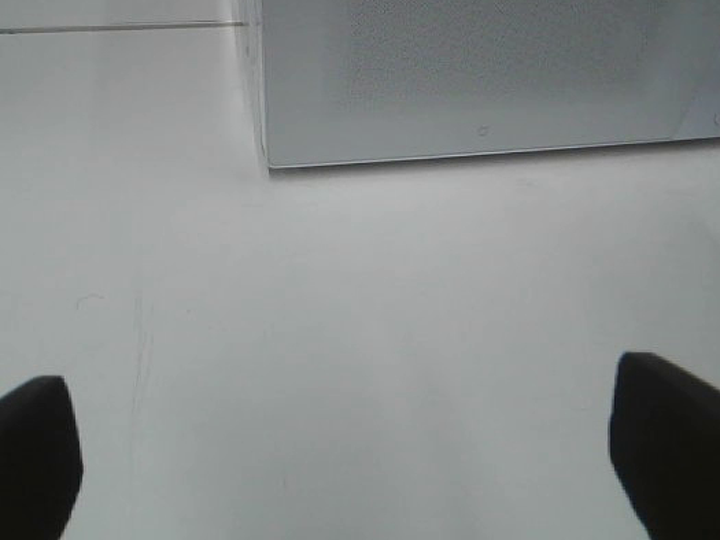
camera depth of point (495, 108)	21.0 inches
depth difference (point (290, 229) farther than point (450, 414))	3.7 inches
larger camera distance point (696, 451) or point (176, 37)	Point (176, 37)
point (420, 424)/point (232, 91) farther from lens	Point (232, 91)
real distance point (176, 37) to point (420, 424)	18.9 inches
